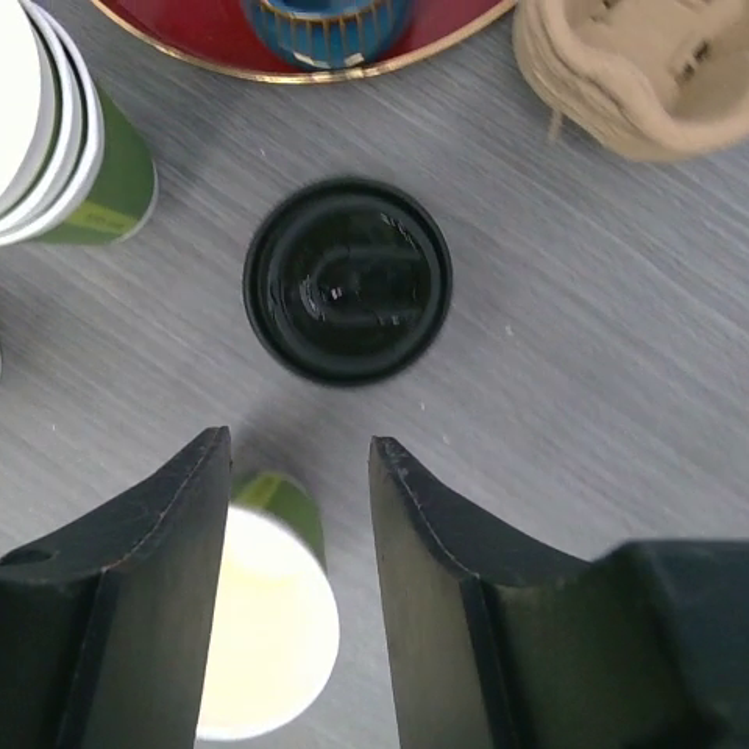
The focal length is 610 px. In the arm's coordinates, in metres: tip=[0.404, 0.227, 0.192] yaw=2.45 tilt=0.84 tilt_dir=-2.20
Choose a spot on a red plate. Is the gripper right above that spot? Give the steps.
Red plate: at (203, 31)
Spot straight below the gripper: (326, 395)
Error right in the image: about -0.063 m
Error up in the image: about 0.183 m
Image right, in the arm's axes = (cos(yaw), sin(yaw)) = (cos(2.45), sin(2.45)) = (-0.770, 0.638)
Image up, in the arm's axes = (-sin(yaw), cos(yaw)) = (-0.638, -0.770)
Move = error right * image right + error up * image up = -0.063 * (-0.770, 0.638) + 0.183 * (-0.638, -0.770) = (-0.068, -0.181) m
Target = tip + move = (0.404, 0.227) + (-0.068, -0.181) = (0.336, 0.046) m
Distance to move = sqrt((-0.068)^2 + (-0.181)^2) = 0.193 m
Lined up (within 0.02 m)? 0.193 >= 0.02, so no
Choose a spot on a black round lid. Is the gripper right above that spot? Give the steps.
Black round lid: at (348, 264)
Spot straight below the gripper: (326, 395)
Error right in the image: about 0.011 m
Error up in the image: about 0.059 m
Image right, in the arm's axes = (cos(yaw), sin(yaw)) = (cos(2.45), sin(2.45)) = (-0.770, 0.638)
Image up, in the arm's axes = (-sin(yaw), cos(yaw)) = (-0.638, -0.770)
Move = error right * image right + error up * image up = 0.011 * (-0.770, 0.638) + 0.059 * (-0.638, -0.770) = (-0.046, -0.038) m
Target = tip + move = (0.404, 0.227) + (-0.046, -0.038) = (0.358, 0.189) m
Distance to move = sqrt((-0.046)^2 + (-0.038)^2) = 0.060 m
Lined up (within 0.02 m)? 0.060 >= 0.02, so no
